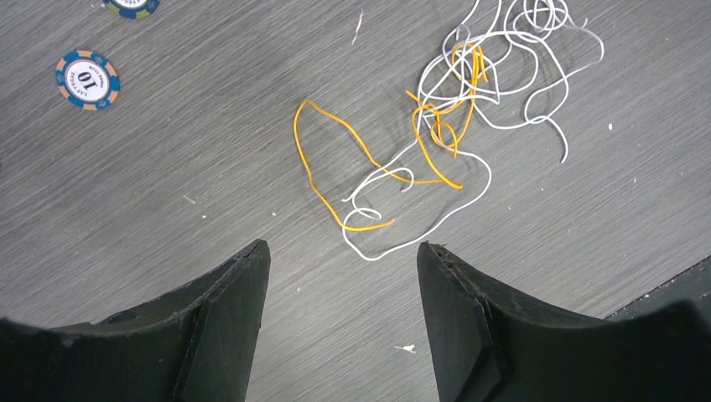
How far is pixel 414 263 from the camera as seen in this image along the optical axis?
33.3cm

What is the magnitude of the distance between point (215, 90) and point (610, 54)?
32.5cm

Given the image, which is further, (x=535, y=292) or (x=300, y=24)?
(x=535, y=292)

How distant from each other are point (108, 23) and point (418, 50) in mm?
223

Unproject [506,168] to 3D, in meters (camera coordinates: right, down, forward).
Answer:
(0.134, -0.029, 0.320)

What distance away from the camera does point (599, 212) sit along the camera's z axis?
345mm

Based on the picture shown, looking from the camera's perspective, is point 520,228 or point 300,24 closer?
point 300,24

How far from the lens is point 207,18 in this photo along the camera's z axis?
0.839ft

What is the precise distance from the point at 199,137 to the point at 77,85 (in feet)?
0.289

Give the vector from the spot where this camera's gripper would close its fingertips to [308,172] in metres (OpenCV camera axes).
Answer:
(-0.034, -0.041, 0.141)

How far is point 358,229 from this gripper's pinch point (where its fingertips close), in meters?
0.166

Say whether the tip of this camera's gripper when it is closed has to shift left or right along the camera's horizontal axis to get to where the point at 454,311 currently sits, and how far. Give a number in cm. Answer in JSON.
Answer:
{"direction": "right", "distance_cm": 3.0}

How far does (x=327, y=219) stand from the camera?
31.0cm

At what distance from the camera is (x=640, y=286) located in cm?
37.7

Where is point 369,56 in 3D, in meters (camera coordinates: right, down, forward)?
(0.011, -0.112, 0.278)

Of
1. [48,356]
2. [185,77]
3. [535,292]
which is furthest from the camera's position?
[535,292]

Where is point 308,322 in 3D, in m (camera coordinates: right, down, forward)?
(-0.044, 0.112, 0.335)

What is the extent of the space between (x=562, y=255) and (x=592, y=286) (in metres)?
0.055

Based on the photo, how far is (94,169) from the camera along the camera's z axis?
0.896ft

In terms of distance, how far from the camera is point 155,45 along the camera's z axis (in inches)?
10.07

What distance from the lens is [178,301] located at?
0.083 m

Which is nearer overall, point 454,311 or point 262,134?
point 454,311

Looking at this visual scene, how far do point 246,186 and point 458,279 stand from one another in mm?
228

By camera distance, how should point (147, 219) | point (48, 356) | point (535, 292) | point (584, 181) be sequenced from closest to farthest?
point (48, 356)
point (147, 219)
point (584, 181)
point (535, 292)

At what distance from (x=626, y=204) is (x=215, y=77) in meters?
0.387

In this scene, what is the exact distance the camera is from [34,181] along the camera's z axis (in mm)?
269

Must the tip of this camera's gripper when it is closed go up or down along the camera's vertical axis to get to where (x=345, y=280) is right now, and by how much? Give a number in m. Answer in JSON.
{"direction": "down", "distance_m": 0.053}
